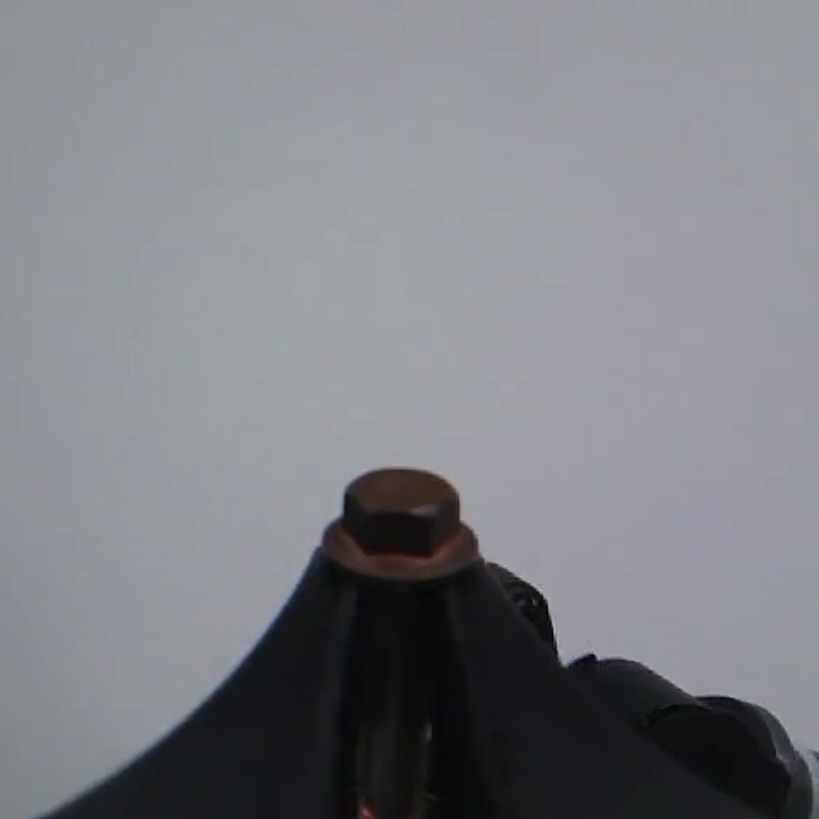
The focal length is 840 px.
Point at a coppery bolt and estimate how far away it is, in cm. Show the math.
Location: (398, 509)
Edge pixels: (344, 507), (458, 515)
Span in the image = sqrt((458 - 344)^2 + (515 - 507)^2) = 114 px
Physical span ≈ 1.5 cm
Distance from the camera = focal length * physical span / span in the image = 840 * 1.5 / 114 = 11.1 cm
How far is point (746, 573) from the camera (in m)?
0.605
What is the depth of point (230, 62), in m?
0.546
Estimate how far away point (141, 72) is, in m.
0.543
